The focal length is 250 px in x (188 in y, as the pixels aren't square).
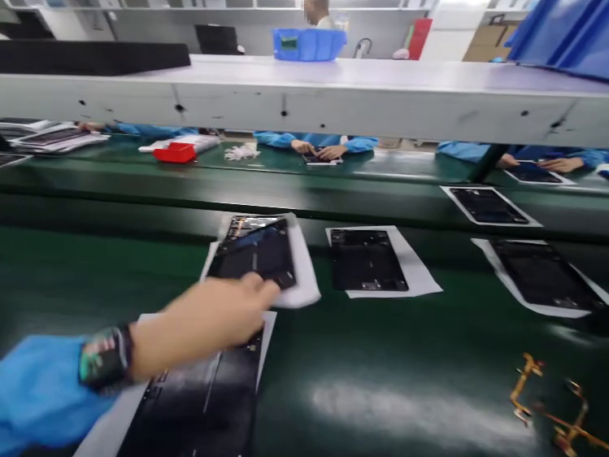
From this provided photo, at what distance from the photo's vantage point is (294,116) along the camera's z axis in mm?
231

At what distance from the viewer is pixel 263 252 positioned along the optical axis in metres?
0.408

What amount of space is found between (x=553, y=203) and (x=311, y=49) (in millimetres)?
928

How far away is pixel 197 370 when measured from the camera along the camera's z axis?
380mm

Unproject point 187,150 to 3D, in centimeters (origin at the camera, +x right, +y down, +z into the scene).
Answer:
(-46.7, -41.0, 99.3)

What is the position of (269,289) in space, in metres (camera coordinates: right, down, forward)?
(-0.038, 0.088, 0.271)

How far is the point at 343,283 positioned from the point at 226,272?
0.253 metres

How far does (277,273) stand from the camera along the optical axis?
0.333 m

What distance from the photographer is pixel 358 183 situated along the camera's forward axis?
870 mm

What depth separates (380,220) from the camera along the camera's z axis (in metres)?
0.721

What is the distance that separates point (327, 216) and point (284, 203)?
0.478ft

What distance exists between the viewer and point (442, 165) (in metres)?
1.133

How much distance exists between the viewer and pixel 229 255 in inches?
17.76

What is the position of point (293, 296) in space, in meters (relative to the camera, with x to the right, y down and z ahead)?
(-0.013, 0.102, 0.284)

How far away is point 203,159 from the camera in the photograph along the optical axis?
3.407 ft

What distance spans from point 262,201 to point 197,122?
0.539 meters

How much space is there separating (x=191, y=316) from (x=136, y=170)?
0.952m

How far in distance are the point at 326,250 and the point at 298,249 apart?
243mm
